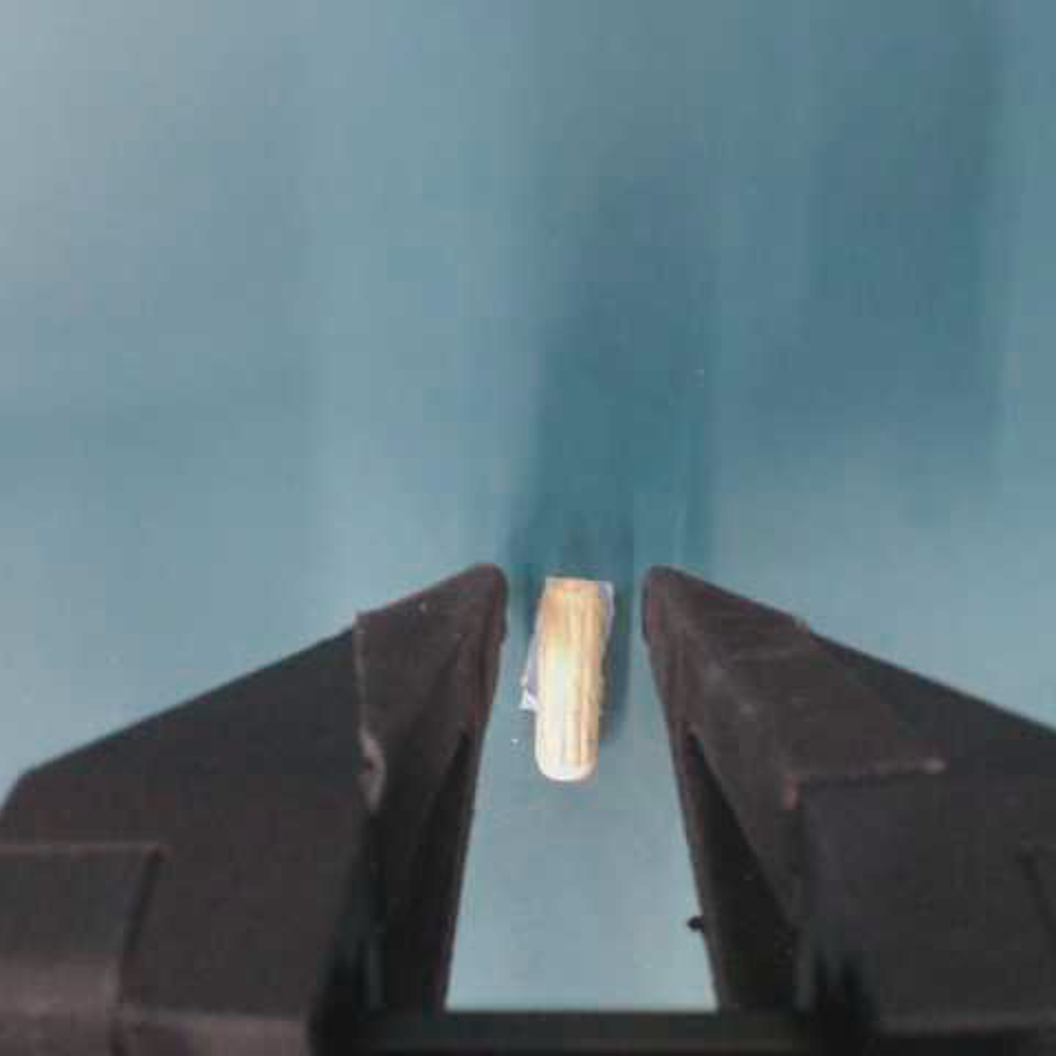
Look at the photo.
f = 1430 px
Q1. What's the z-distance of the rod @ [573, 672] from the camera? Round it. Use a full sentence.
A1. The distance between the lens and the rod @ [573, 672] is 17 cm.

